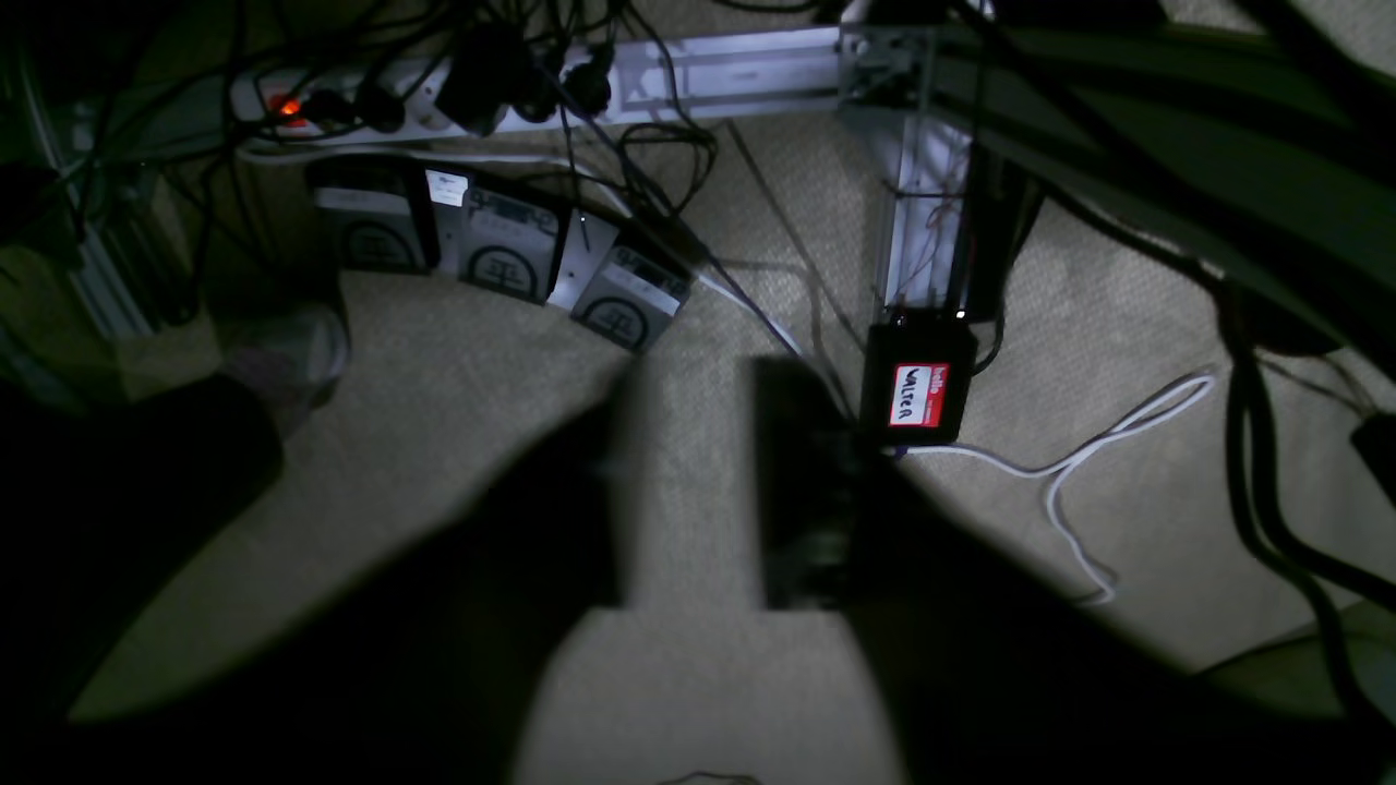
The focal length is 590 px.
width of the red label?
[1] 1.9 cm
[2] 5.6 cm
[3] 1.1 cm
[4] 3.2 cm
[2] 5.6 cm
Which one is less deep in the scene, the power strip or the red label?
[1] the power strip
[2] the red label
[1] the power strip
